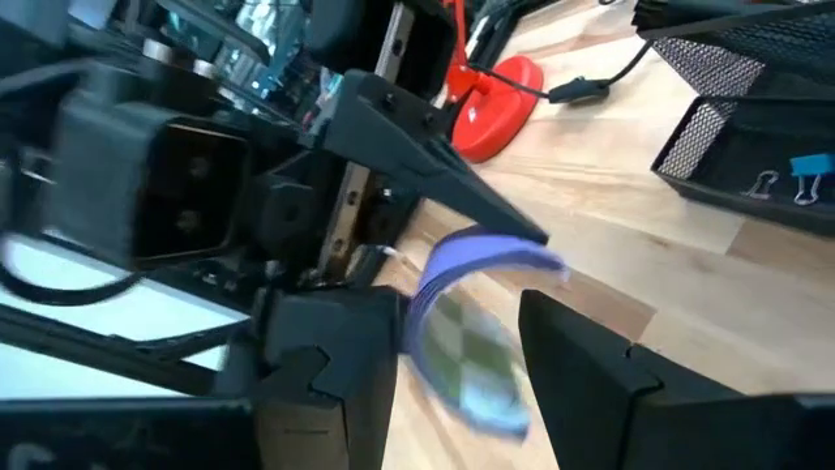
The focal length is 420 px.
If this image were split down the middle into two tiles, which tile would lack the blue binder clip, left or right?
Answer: left
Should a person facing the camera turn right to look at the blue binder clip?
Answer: no
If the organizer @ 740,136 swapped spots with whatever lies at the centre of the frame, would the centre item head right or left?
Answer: right
